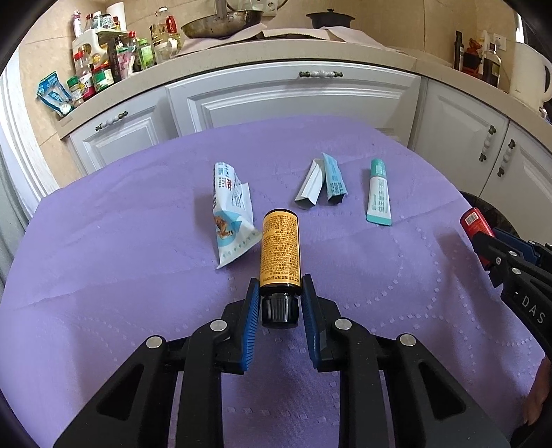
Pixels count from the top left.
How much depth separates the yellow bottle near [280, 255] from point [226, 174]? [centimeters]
6.1 cm
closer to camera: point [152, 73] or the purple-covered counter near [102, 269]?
The purple-covered counter near [102, 269]
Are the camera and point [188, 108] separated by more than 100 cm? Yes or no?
No
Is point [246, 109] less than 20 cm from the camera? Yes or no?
No
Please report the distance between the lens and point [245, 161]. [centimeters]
26.1 cm
